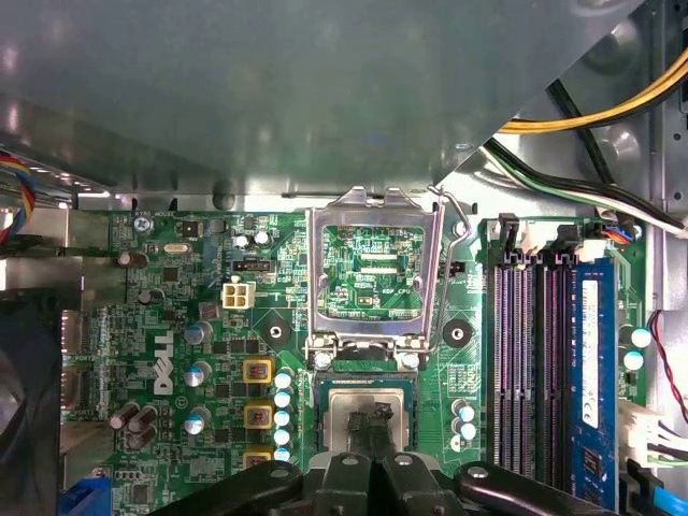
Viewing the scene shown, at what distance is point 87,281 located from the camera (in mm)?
151

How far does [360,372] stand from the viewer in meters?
0.174

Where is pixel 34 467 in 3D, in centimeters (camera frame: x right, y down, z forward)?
(-8.9, 5.9, 12.2)

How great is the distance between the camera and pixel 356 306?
17.7 centimetres

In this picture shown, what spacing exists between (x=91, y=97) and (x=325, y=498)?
91 millimetres

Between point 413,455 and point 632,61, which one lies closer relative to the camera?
point 413,455

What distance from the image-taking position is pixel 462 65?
6.8 cm

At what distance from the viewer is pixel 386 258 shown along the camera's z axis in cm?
17.8

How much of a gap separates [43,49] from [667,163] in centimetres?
22.5

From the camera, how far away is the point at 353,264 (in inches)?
7.01

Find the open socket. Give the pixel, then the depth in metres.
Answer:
[371, 403], 0.169 metres

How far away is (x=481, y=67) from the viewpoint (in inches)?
2.69

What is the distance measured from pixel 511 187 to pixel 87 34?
16.8 centimetres

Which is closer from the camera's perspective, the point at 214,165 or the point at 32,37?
the point at 32,37

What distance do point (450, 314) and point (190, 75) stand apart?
0.138 m

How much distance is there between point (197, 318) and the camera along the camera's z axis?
177 millimetres

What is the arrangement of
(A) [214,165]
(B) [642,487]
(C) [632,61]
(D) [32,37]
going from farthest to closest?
(C) [632,61], (B) [642,487], (A) [214,165], (D) [32,37]

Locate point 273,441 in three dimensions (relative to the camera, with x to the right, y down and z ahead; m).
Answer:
(-0.028, 0.072, 0.172)
